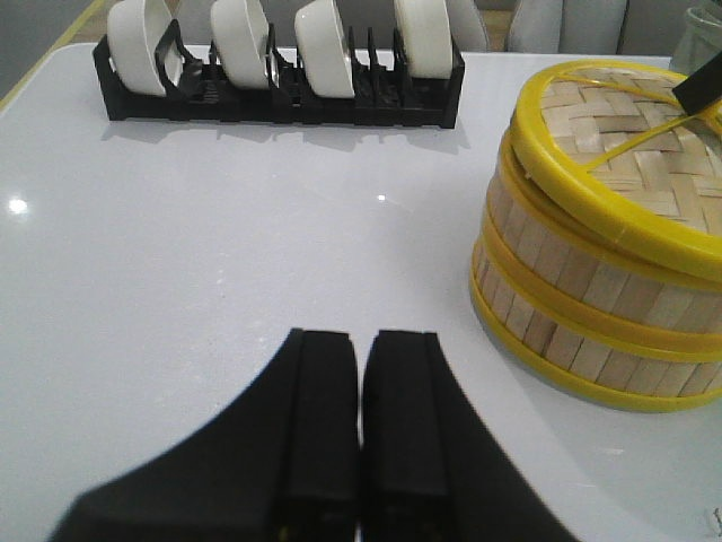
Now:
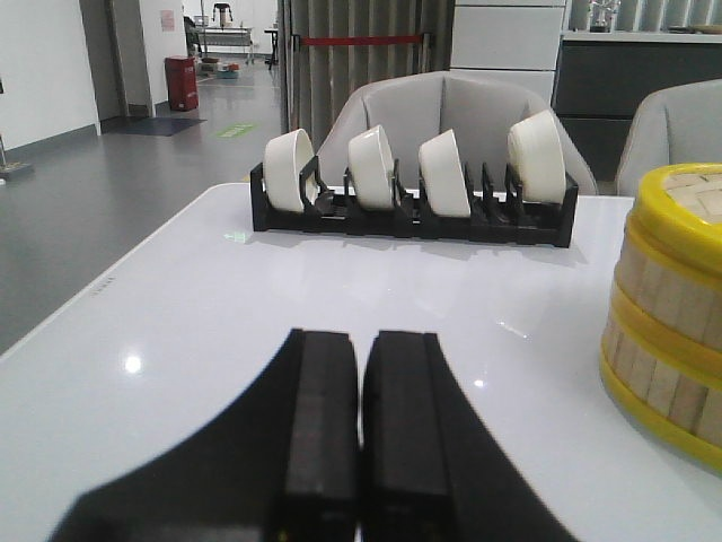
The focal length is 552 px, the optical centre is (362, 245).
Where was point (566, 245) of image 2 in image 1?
[451, 126]
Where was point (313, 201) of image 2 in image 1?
[176, 80]
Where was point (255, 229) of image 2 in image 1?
[111, 118]
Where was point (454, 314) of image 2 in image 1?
[335, 224]
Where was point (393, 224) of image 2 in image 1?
[271, 108]
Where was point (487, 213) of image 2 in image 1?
[372, 91]
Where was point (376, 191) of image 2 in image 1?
[248, 69]
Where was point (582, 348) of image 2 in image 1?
[456, 256]
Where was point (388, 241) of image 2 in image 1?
[267, 127]
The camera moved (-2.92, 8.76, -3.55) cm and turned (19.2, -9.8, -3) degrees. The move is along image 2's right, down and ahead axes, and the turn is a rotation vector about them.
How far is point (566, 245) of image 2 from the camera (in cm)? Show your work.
In image 1: (451, 126)
Lens distortion: small
Without the rotation = (451, 126) rotated by (-19.2, 9.8, 3) degrees = (552, 320)
Disparity in y = 320 − 245 = 75 px
Pixels from centre = 320 − 245 = 75 px
Depth = (focal length × move down − pixels from centre × move ahead) ÷ disparity = (552 × 8.76 − 75 × (-3.55)) ÷ 75 = (4835.52 − (-266.25)) ÷ 75 = 5101.77 ÷ 75 = 68.0 cm
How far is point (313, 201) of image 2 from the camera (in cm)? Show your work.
In image 1: (176, 80)
Lens distortion: small
Without the rotation = (176, 80) rotated by (-19.2, 9.8, 3) degrees = (286, 266)
Disparity in y = 266 − 201 = 65 px
Pixels from centre = 266 − 245 = 21 px
Depth = (focal length × move down − pixels from centre × move ahead) ÷ disparity = (552 × 8.76 − 21 × (-3.55)) ÷ 65 = (4835.52 − (-74.55)) ÷ 65 = 4910.07 ÷ 65 = 75.5 cm
